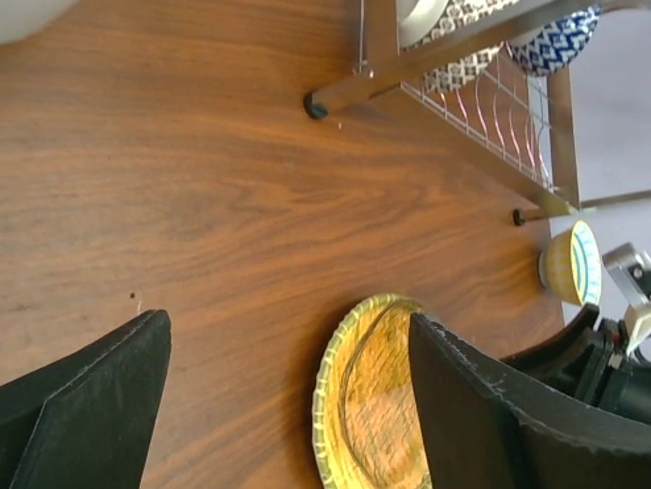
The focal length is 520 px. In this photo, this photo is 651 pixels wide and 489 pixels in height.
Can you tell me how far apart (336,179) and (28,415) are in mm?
358

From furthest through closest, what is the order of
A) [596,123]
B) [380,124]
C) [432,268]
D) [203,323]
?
[596,123], [432,268], [380,124], [203,323]

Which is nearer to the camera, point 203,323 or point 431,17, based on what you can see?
point 203,323

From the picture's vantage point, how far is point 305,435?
36.9 cm

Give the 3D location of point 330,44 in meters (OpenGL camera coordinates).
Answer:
(0.004, 0.170, -0.433)

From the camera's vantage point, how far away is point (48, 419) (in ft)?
0.260

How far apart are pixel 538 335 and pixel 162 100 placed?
57.9 cm

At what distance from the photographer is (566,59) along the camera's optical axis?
56.4 centimetres

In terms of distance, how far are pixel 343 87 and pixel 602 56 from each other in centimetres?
55.1

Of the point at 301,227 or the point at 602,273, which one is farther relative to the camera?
the point at 602,273

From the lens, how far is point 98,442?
0.098 m

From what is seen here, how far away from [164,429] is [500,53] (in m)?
0.544

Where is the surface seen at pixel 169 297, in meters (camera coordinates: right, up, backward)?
(-0.092, -0.031, -0.301)

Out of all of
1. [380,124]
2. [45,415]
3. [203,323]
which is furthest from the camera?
[380,124]

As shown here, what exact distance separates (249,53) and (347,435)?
287 mm

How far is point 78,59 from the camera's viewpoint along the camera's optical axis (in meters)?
0.275

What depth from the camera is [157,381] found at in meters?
0.136

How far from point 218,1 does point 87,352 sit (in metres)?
0.308

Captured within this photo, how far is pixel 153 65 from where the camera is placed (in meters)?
0.308

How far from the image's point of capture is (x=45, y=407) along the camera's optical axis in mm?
80

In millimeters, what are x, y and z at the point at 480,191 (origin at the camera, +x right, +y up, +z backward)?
(183, 62, -608)

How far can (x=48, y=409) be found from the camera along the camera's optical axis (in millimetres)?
80

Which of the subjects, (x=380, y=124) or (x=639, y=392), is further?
(x=380, y=124)
